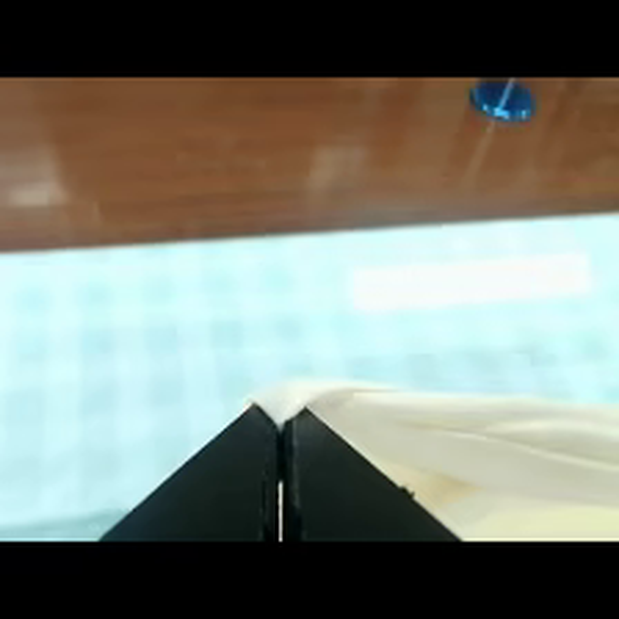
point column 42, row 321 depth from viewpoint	80.3 cm
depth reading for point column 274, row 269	88.2 cm
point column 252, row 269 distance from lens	87.8 cm
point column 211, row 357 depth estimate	79.3 cm
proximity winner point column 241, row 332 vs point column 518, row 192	point column 241, row 332
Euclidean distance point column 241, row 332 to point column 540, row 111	69.4 cm
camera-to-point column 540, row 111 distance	113.8 cm
